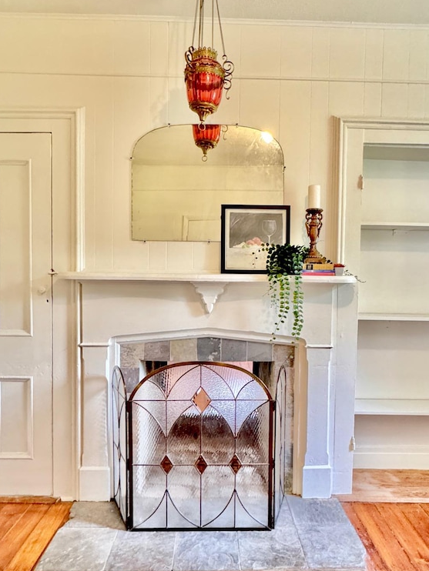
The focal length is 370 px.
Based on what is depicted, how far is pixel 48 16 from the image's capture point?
2015 mm

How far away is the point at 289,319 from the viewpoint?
6.62 feet

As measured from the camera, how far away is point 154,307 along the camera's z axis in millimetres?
2023

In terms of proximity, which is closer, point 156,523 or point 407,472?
point 156,523

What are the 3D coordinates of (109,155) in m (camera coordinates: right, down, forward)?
(-0.56, -0.70, 2.05)

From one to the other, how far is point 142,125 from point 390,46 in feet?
4.62

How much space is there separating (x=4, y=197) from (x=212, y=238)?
1.15 m

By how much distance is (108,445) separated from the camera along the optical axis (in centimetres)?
204

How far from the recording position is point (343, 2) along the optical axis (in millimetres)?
1863

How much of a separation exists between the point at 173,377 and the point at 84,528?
825 mm

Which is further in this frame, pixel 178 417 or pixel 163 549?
pixel 178 417

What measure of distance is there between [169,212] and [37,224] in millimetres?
718

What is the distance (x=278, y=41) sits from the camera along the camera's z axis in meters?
2.03

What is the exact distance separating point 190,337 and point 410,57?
1.94 m

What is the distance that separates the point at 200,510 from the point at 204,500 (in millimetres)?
71

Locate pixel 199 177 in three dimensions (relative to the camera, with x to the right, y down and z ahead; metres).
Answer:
(-0.08, -0.59, 2.05)

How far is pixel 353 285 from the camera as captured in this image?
204 centimetres

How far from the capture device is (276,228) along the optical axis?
2.04 m

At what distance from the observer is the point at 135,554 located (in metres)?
1.65

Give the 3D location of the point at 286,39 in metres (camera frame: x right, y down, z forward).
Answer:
(0.39, -1.32, 2.02)
